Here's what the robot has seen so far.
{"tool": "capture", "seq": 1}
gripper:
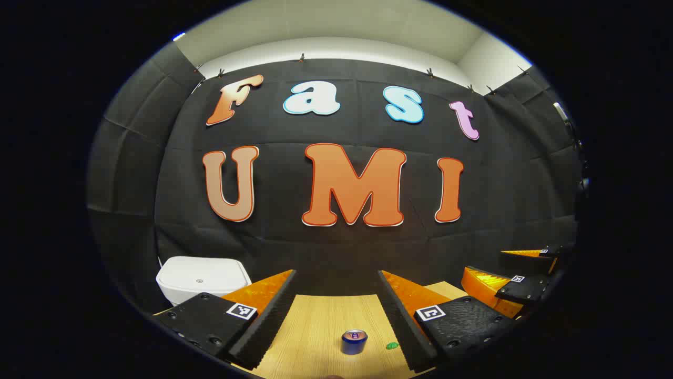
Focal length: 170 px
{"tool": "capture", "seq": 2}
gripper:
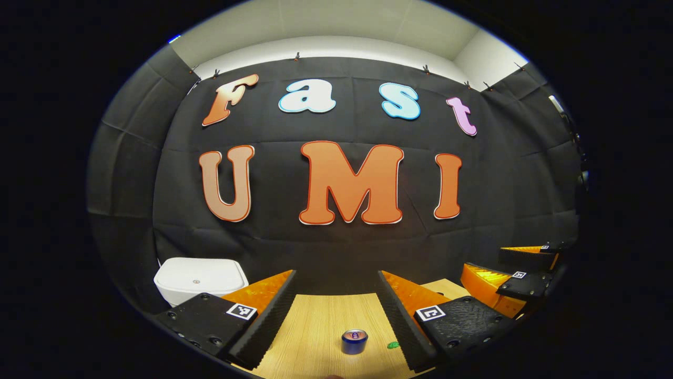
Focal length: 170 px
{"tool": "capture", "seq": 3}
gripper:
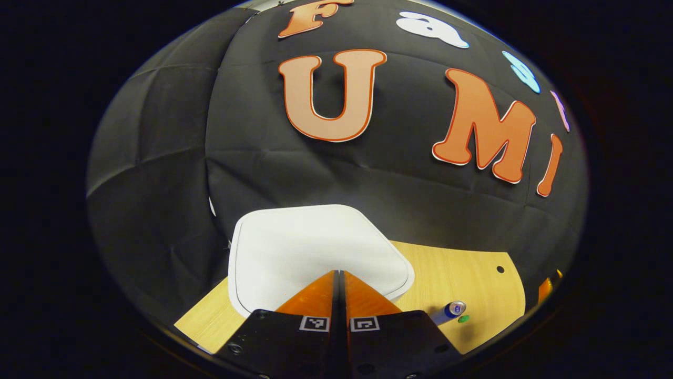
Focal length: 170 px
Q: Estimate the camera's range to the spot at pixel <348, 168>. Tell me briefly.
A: Depth: 49.3 centimeters.
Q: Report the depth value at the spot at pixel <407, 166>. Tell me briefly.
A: I'd estimate 42.7 centimeters.
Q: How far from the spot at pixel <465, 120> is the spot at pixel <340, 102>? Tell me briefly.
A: Roughly 33.8 centimeters in a straight line.
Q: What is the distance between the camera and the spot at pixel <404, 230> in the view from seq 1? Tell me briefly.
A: 58.1 centimeters or so.
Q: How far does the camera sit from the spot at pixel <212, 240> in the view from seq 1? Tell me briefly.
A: 55.2 centimeters from the camera.
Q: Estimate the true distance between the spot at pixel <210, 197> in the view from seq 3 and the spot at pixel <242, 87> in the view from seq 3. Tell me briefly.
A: That's roughly 53.0 centimeters.
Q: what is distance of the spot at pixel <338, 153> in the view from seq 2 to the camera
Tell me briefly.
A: About 55.1 centimeters.
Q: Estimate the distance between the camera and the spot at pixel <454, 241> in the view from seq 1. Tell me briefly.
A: Roughly 57.6 centimeters.
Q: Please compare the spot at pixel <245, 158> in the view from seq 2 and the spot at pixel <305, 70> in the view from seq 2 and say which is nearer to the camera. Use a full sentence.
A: The spot at pixel <245, 158> in the view from seq 2 is in front.
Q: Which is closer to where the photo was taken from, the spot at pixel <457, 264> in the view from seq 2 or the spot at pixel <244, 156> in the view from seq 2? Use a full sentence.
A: The spot at pixel <244, 156> in the view from seq 2 is closest.
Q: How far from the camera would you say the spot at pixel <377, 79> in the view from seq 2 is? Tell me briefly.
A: Looks like 59.5 centimeters.
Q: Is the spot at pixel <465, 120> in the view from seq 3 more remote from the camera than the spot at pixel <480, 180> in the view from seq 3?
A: no
